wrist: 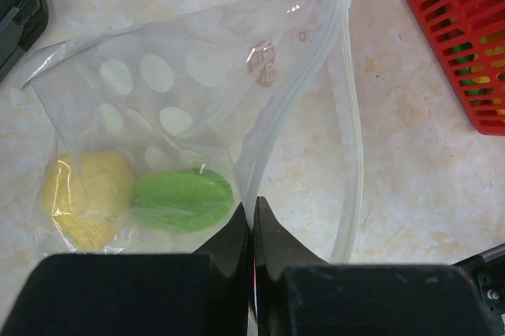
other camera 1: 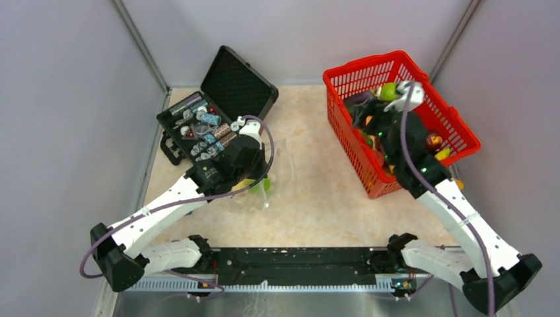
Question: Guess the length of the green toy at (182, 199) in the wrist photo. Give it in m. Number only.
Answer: 0.096

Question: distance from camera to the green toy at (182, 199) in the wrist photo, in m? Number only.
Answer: 0.285

